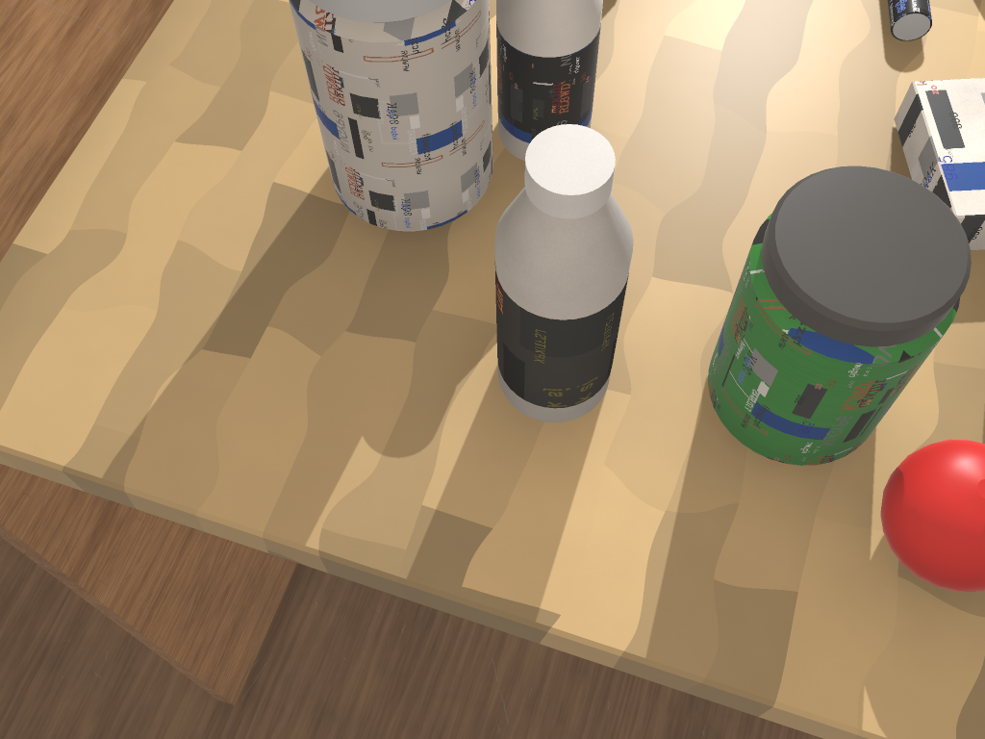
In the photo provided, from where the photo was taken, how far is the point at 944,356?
481mm

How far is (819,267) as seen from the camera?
1.194 ft

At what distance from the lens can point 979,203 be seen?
484 millimetres

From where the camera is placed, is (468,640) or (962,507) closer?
(962,507)

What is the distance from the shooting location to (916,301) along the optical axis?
35.7cm

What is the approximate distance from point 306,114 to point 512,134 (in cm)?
11.4

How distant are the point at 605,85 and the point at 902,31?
0.166 m

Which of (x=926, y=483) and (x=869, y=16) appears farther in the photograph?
(x=869, y=16)

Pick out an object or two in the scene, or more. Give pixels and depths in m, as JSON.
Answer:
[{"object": "bottle", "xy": [561, 276], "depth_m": 0.370}]

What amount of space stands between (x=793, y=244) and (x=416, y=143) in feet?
0.568

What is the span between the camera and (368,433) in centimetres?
46.8

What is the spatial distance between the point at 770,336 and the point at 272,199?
0.270 metres

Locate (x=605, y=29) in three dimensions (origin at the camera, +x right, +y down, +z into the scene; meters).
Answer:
(0.063, -0.190, 0.582)

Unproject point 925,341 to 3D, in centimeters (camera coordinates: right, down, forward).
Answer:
(15.4, -1.0, 37.0)

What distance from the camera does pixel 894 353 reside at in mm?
368

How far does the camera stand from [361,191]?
0.493 m

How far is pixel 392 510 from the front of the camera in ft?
1.478

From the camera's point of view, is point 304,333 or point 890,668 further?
point 304,333
